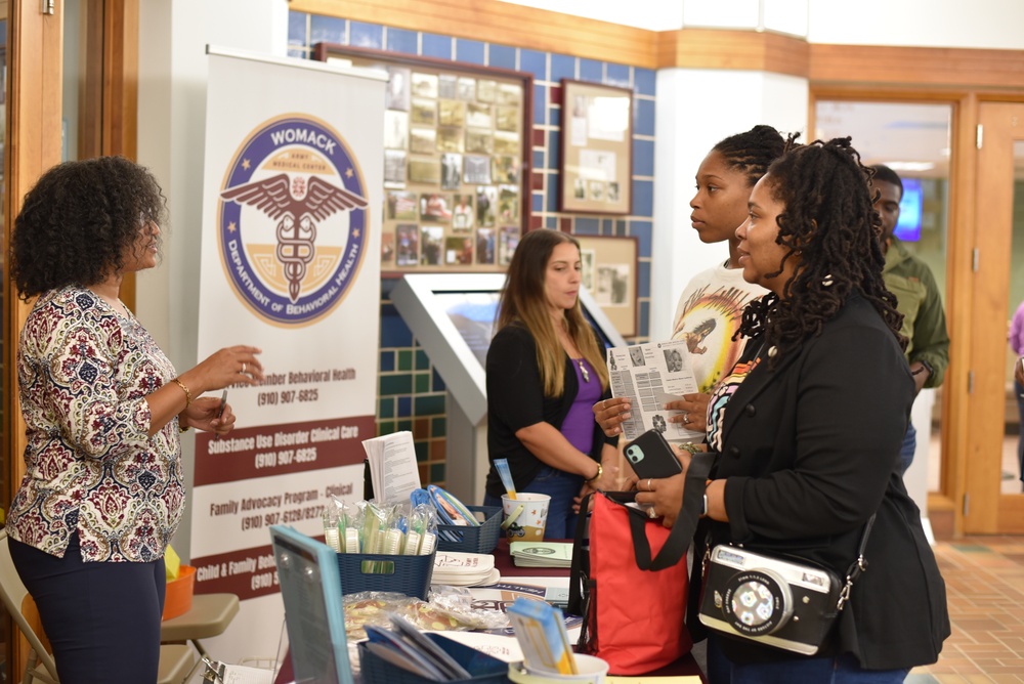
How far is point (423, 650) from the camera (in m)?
1.499
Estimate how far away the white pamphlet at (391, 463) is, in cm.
240.2
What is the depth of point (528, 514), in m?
2.590
